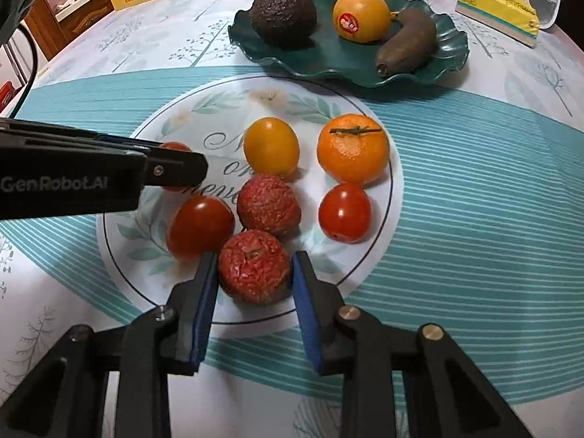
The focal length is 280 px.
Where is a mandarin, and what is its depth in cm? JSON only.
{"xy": [353, 149], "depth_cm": 13.1}
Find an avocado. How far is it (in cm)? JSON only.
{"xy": [283, 14], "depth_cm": 20.9}
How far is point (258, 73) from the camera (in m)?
0.24
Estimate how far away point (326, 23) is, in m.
0.26
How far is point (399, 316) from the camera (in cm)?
10.8
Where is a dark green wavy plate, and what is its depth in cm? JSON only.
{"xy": [429, 70], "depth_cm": 18.0}
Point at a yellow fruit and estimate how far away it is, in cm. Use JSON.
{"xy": [270, 146], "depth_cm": 14.9}
